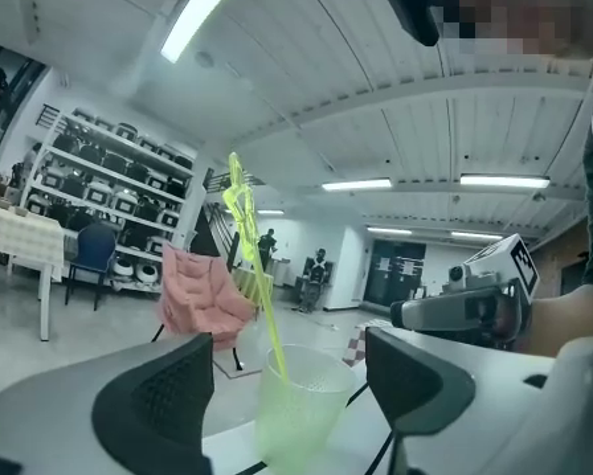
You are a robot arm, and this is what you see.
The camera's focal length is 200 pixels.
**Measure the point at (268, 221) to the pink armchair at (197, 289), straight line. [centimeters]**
About 451.3 cm.

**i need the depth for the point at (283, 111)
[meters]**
About 2.405 m.

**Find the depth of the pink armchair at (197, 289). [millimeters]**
About 1507 mm.

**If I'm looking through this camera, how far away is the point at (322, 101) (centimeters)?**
About 210.1 cm.

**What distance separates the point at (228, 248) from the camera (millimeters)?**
About 6222 mm.

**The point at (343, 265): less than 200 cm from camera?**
No.

